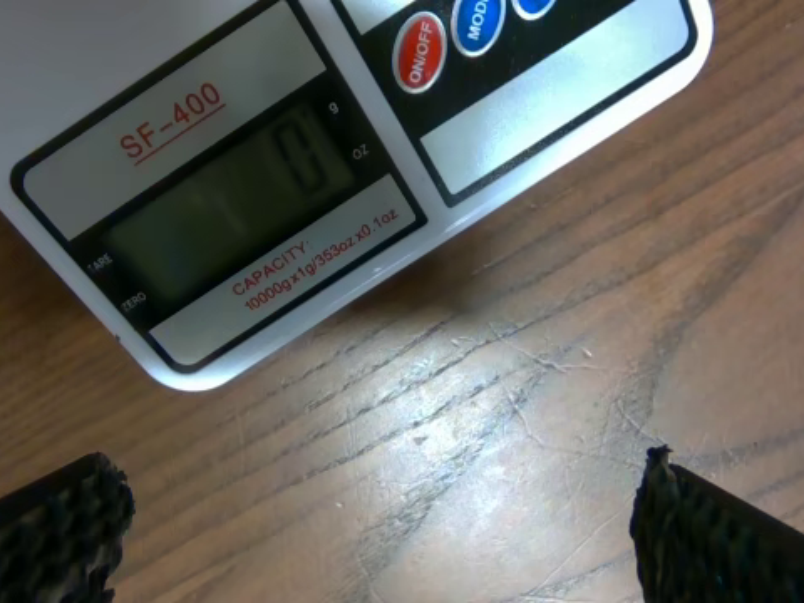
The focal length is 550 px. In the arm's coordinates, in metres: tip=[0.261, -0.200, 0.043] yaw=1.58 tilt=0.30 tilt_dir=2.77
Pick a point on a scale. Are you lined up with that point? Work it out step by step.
Scale: at (233, 151)
Spot straight below the gripper: (360, 389)
Gap right in the picture ≈ -0.027 m
Gap up in the picture ≈ 0.060 m
Picture right, in the arm's axes = (cos(yaw), sin(yaw)) = (cos(1.58), sin(1.58)) = (-0.009, 1.000)
Picture up, in the arm's axes = (-sin(yaw), cos(yaw)) = (-1.000, -0.009)
Move = gap right × picture right + gap up × picture up = -0.027 × (-0.009, 1.000) + 0.060 × (-1.000, -0.009) = (-0.060, -0.028) m
Target = tip + move = (0.261, -0.200) + (-0.060, -0.028) = (0.201, -0.228) m
Length of the move = √((-0.060)² + (-0.028)²) = 0.066 m
Lined up (within 0.02 m)? 0.066 ≥ 0.02, so no
